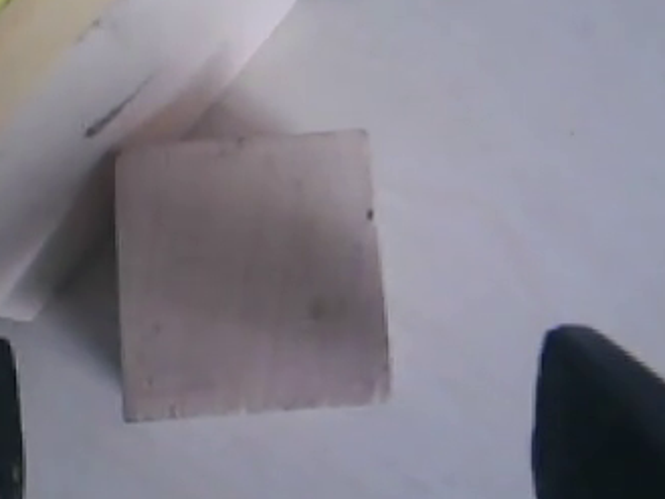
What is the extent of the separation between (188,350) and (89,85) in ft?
0.139

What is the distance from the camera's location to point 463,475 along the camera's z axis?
183mm

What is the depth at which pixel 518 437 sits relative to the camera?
0.185 m

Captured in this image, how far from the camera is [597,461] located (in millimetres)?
106

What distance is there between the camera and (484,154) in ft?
0.623

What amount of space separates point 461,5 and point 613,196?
0.152ft

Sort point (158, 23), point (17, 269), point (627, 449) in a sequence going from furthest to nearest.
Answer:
point (17, 269) → point (158, 23) → point (627, 449)

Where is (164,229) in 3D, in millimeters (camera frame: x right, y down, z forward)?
(-24, -3, 145)

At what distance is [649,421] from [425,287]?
0.090m

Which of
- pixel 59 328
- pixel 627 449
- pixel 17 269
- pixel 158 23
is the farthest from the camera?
pixel 59 328

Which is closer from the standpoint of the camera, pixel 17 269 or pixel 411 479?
pixel 17 269

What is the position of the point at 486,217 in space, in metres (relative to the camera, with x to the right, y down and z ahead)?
(0.029, -0.006, 0.189)

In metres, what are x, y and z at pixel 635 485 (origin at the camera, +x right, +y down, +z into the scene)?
(0.028, 0.021, 0.098)

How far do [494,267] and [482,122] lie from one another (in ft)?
0.090

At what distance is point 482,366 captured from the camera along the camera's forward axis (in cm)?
18.6

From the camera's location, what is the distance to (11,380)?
117 millimetres

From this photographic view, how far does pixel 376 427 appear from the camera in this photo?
0.601 feet

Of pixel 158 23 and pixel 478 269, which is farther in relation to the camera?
pixel 478 269

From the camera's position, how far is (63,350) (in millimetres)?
181

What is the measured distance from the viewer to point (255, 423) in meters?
0.182

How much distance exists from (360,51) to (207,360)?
7.5 centimetres

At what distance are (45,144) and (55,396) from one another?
7.2cm

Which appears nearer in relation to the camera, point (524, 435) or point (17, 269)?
point (17, 269)
